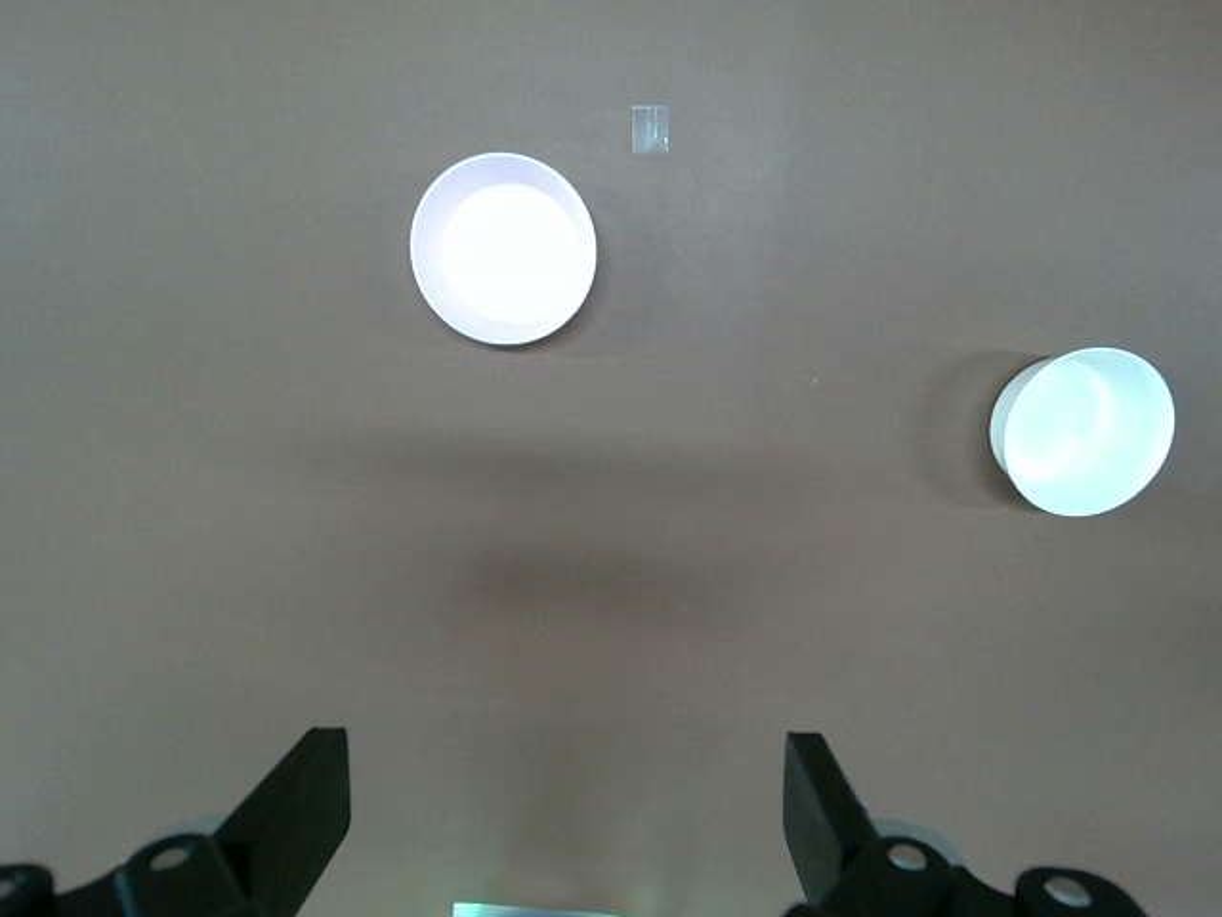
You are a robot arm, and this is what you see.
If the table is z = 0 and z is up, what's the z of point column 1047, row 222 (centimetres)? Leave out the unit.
0.0
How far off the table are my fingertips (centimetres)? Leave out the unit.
38.5
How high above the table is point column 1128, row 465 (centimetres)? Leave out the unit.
1.6
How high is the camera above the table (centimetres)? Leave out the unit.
53.1
